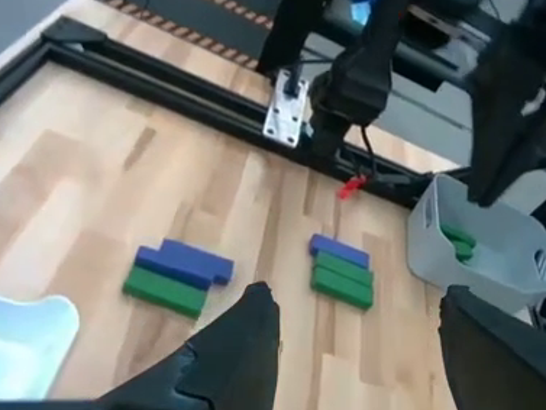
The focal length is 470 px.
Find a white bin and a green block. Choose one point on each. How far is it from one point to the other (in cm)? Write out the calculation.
White bin: at (527, 268), depth ≈ 68.1 cm
Green block: at (148, 286), depth ≈ 43.1 cm
Difference across the image ≈ 46.1 cm
Depth difference = 68.1 − 43.1 = 25.0 cm
Straight-line distance = √(difference across the image² + depth difference²) = √(46.1² + 25.0²) = 52.4 cm
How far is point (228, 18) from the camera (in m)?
2.58
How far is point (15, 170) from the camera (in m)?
0.46
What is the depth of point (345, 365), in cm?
48.5
